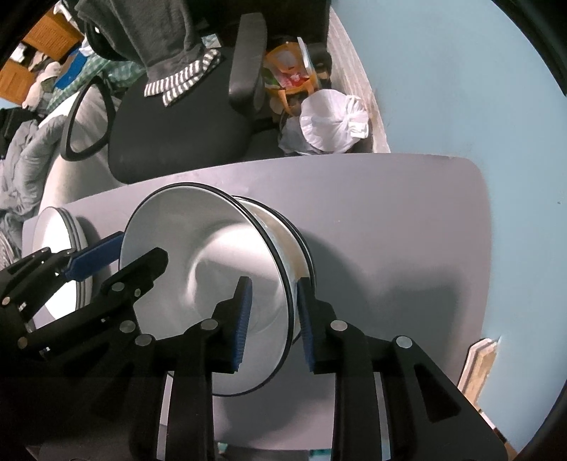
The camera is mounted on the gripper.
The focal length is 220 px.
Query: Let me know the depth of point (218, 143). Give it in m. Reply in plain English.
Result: Maybe 0.423 meters.
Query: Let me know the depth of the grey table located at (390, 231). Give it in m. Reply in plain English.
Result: Maybe 0.175 meters.
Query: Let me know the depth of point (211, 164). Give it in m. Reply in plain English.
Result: Maybe 0.430 meters.
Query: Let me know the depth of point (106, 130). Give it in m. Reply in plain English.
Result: Maybe 0.465 meters.
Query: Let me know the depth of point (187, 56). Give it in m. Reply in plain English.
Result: Maybe 0.390 meters.
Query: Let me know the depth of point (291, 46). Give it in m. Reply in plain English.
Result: Maybe 0.490 meters.
